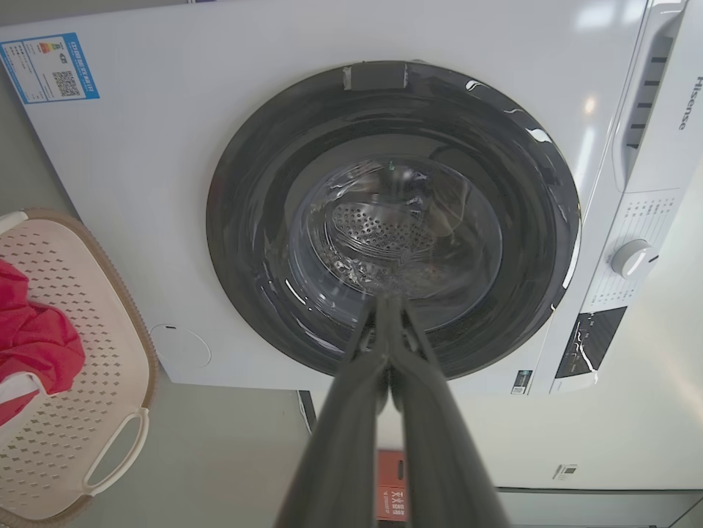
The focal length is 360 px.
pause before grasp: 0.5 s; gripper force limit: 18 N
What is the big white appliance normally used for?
It is normally used for washing clothes.

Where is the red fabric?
It is in the laundry basket.

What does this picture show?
A gripper is in front of a white front-loading washing machine with a round dark door, with a laundry basket holding red fabric off to one side.

What's the depth of the basket located at <92, 309> in this frame? Tell me briefly.
Somewhere near 19.8 inches.

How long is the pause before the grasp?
0.5 s

I want to know how far point <77, 208> is from the camera. Tell me briefly.
I'd say 21.8 inches.

Now find how far the basket located at <92, 309> is from point <650, 266>. Tell me briefly.
About 30.6 inches, straight-line.

How much distance separates the camera from point <548, 117>? Tell me briefly.
15.0 inches.

